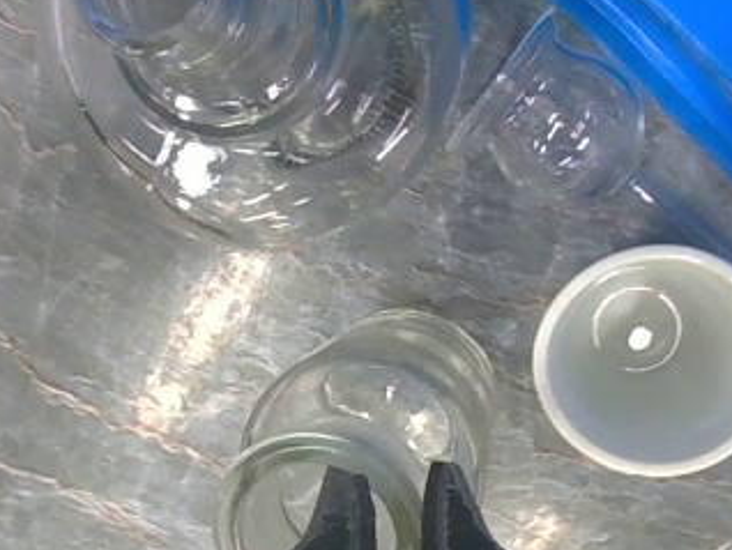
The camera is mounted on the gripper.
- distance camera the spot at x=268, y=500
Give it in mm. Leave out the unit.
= 141
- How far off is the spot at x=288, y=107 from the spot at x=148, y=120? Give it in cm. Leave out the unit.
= 2.6
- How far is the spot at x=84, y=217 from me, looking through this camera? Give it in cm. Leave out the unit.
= 22.3
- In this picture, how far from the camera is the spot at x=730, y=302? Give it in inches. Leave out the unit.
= 6.5
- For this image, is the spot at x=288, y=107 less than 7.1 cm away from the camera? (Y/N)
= N.
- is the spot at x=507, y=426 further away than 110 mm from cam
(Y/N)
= Y.
